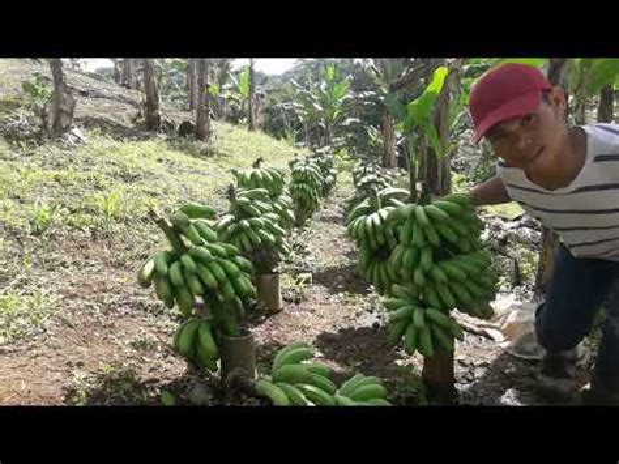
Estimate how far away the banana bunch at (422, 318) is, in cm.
198.1
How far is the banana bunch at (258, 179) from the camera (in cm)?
336.7
